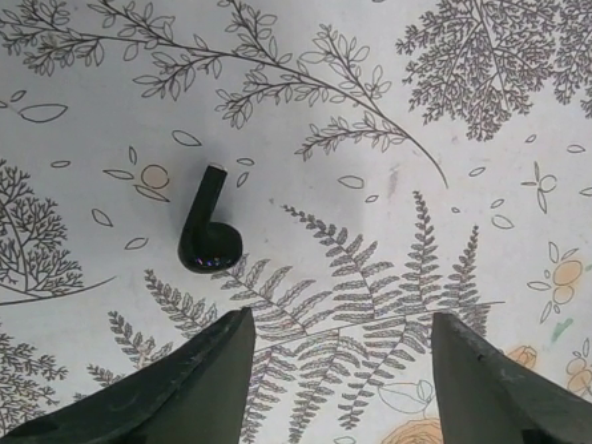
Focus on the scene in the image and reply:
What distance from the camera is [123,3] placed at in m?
0.148

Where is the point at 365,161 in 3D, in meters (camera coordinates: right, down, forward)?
(0.022, -0.019, 0.178)

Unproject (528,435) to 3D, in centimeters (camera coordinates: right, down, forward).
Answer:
(2.9, 2.6, 6.7)

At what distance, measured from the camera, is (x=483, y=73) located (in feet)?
0.572

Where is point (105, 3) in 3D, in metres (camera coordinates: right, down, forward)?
(-0.046, -0.053, 0.147)

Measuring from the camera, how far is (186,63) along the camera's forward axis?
0.156 m

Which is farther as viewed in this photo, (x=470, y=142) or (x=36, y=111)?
(x=470, y=142)

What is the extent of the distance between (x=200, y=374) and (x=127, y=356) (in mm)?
99

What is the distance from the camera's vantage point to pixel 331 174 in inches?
6.97

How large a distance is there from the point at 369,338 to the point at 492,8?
11.6cm

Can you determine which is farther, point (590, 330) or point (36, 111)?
point (590, 330)

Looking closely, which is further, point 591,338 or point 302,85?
point 591,338

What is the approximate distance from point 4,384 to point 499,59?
18.3 centimetres

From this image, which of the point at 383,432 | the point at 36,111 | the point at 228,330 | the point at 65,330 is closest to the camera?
the point at 228,330

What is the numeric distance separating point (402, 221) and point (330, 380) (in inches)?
2.62

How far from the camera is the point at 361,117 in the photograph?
172mm

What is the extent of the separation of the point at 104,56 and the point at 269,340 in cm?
10.2

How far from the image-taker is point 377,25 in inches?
6.38

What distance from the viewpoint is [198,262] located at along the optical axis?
6.85 inches

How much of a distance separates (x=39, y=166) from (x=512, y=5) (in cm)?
14.2

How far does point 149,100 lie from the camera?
0.520 feet

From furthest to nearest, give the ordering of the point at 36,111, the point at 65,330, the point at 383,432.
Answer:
the point at 383,432, the point at 65,330, the point at 36,111

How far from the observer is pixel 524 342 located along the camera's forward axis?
0.223 meters
